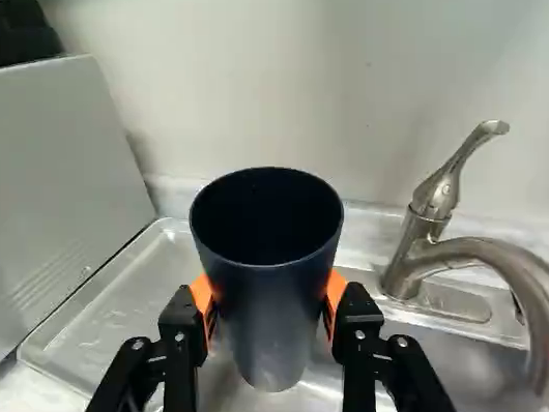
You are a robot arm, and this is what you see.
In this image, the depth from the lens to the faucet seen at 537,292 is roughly 6.3 in.
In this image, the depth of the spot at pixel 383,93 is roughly 14.0 in.
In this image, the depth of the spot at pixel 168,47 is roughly 15.8 in.
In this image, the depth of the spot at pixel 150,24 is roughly 15.4 in.
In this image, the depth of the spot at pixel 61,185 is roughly 13.2 in.
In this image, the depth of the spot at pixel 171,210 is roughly 21.6 in.
